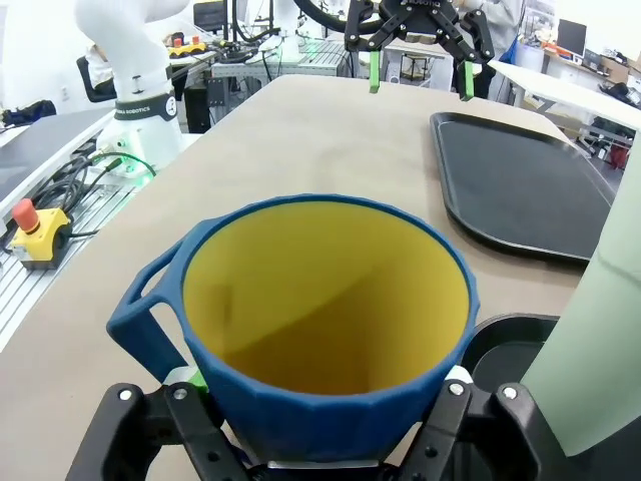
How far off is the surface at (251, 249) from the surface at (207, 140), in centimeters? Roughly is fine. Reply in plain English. In the real scene, the surface at (207, 140) and the surface at (251, 249) are separated by 37 centimeters, point to point.
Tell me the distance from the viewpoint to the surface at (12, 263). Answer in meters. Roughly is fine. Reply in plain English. Measured from the camera, the surface at (12, 263) is 0.45 meters away.
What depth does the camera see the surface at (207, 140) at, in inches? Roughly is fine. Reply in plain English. From the lens, the surface at (207, 140) is about 17 inches away.
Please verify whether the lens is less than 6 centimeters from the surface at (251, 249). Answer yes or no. No
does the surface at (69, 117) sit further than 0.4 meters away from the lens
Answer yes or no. Yes
